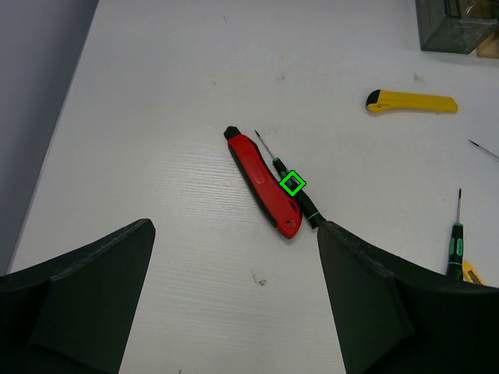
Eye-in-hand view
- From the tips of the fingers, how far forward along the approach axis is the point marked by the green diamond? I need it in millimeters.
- Close to 153 mm.
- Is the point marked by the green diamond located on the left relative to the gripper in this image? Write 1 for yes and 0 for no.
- 0
